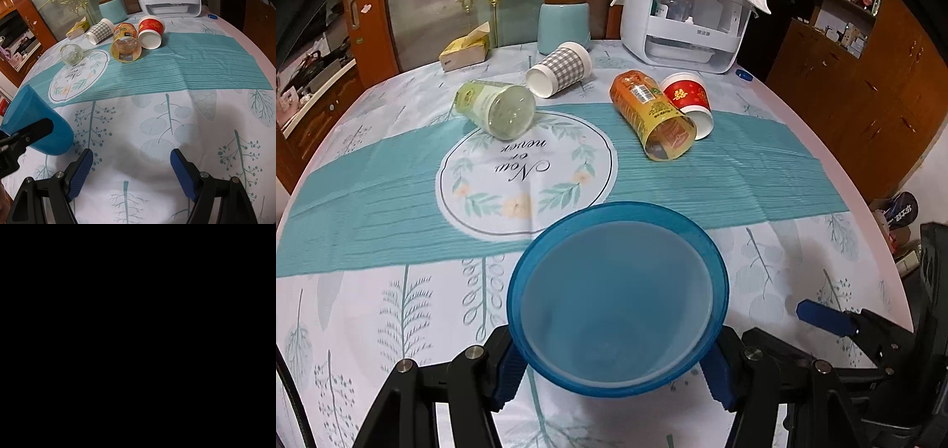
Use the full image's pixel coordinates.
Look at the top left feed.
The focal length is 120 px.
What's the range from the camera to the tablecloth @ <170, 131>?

15.5 cm

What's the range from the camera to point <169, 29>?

30.8 cm

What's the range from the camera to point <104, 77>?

24.3 cm

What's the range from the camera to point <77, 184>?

7.2 cm

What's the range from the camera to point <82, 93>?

23.0 cm

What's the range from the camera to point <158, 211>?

10.6 cm

